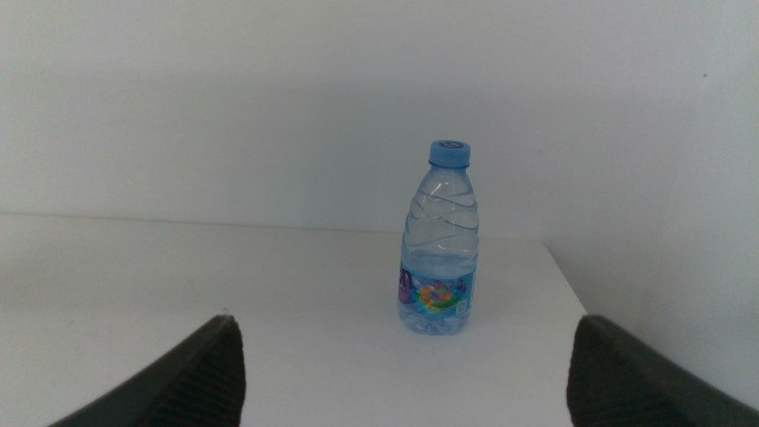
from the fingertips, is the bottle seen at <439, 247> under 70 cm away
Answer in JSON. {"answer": true}
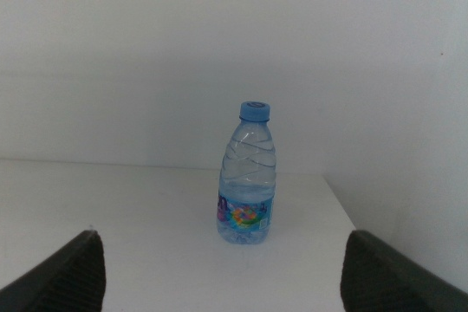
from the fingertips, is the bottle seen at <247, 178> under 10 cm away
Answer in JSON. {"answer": false}
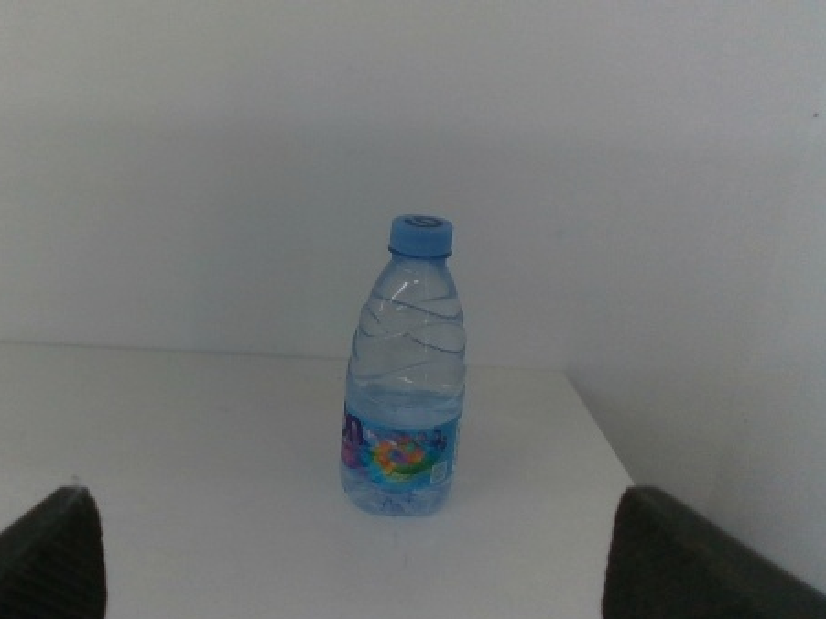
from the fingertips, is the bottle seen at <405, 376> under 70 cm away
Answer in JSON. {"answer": true}
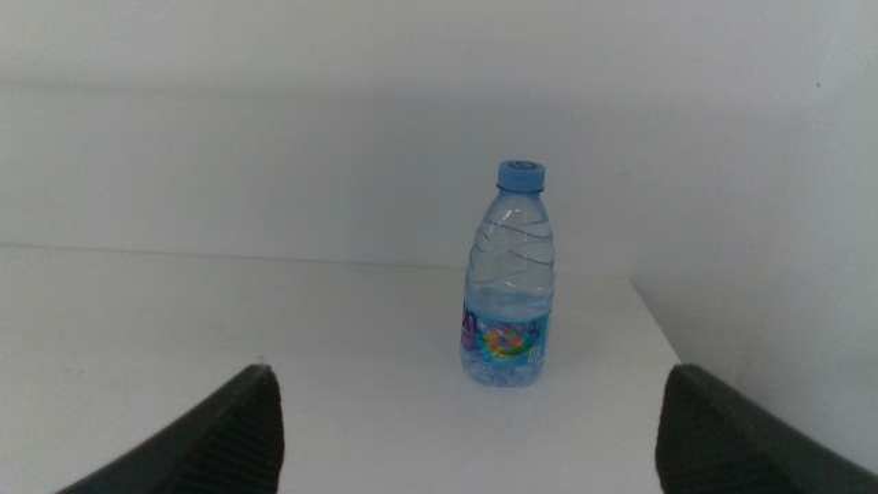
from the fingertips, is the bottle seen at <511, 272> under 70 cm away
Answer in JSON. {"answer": true}
